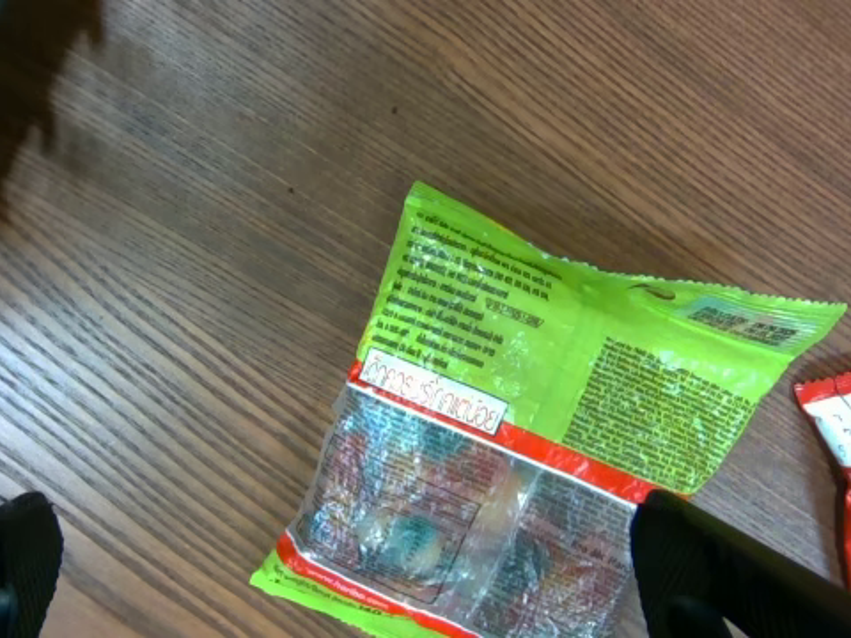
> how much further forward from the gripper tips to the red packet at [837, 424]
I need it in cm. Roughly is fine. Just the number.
10
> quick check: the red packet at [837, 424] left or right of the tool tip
right
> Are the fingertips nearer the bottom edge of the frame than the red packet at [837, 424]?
yes
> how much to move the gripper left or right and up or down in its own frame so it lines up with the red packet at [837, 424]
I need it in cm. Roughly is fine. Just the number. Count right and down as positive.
(18, 5)
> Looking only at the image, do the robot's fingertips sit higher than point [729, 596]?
yes
